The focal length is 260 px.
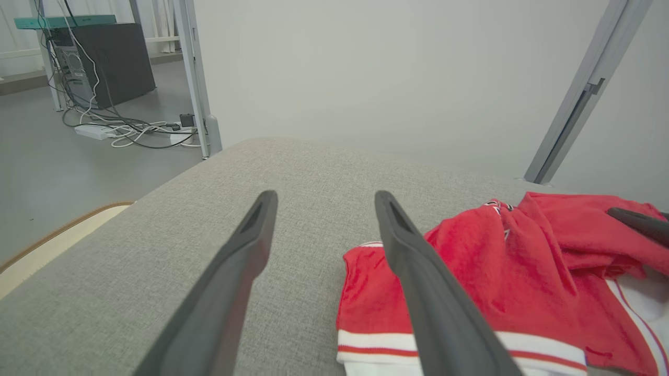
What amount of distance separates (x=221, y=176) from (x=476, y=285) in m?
0.31

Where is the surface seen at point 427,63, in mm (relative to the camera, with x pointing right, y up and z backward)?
(221, 279, -594)

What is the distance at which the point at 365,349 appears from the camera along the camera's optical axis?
15.6 centimetres

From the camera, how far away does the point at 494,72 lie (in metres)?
0.56

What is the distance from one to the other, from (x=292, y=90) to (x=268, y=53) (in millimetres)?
117

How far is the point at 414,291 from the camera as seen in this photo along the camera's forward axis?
0.07 metres

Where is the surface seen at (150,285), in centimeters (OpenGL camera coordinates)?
(-14.6, -8.2, -20.0)

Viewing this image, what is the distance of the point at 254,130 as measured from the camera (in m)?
0.86

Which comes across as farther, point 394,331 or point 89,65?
point 89,65

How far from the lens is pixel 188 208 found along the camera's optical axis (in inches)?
11.20

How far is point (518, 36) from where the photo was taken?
51.4 centimetres

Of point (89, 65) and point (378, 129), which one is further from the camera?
point (89, 65)

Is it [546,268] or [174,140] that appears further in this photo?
[174,140]

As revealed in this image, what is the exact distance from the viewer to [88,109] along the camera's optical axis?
1447 mm

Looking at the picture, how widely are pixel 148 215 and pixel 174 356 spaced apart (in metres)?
0.28

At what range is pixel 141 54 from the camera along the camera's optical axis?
1697mm

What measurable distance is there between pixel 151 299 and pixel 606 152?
0.87 metres

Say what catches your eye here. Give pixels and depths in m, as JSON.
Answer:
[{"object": "garment", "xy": [471, 271], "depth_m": 0.182}]
